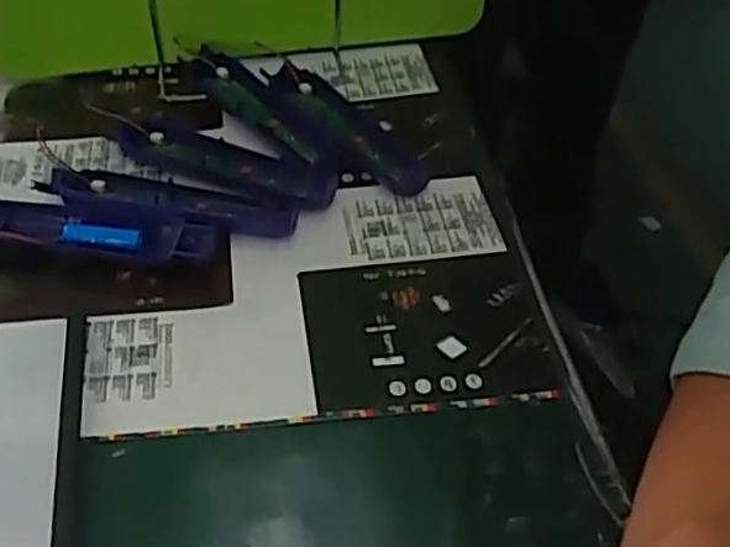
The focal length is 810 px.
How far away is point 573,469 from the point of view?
41.1 cm

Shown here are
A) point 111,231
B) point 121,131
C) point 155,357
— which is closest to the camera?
point 155,357

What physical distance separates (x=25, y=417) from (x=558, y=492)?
269 mm

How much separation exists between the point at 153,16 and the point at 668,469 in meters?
0.514

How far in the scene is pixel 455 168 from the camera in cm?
56.7

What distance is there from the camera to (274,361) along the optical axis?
17.52 inches

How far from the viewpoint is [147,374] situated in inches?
17.27

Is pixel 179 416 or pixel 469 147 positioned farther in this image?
pixel 469 147

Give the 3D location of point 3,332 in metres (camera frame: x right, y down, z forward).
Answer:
(-0.209, 0.035, 0.451)

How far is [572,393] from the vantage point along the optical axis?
44.1 centimetres

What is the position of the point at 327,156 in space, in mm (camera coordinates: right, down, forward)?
(-26, -81, 557)

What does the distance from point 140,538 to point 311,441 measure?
3.75 inches

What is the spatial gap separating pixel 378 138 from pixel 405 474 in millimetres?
260

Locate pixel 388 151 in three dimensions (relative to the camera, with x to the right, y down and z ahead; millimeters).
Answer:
(15, -86, 571)

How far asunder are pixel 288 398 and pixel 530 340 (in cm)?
13.8

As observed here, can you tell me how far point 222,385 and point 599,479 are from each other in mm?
192

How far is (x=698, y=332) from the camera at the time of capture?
1.338ft

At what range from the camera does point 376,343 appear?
0.459 m

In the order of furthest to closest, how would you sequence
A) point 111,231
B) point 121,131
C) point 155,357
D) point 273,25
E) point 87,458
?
point 273,25 → point 121,131 → point 111,231 → point 155,357 → point 87,458

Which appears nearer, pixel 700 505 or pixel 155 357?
pixel 700 505

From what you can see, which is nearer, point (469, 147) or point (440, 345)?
point (440, 345)

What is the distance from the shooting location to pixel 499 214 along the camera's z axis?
21.16 inches

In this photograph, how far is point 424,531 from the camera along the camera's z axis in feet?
1.267
